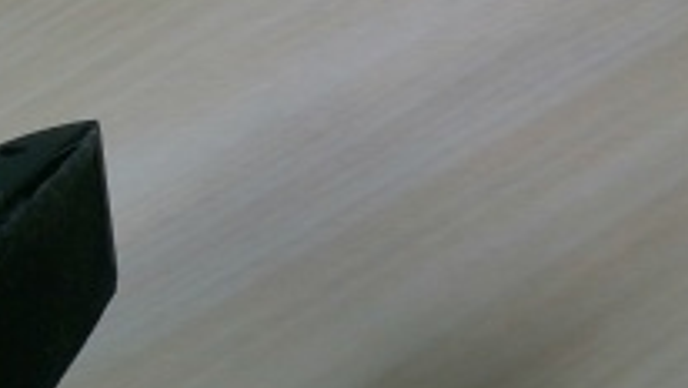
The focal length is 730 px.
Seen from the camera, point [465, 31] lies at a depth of 6.5 in.
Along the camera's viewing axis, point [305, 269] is 6.0 in out.
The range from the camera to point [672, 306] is 5.5 in.
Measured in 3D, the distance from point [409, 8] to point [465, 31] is 0.6 in.
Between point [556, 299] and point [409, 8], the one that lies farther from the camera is point [409, 8].
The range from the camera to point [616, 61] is 6.2 in.
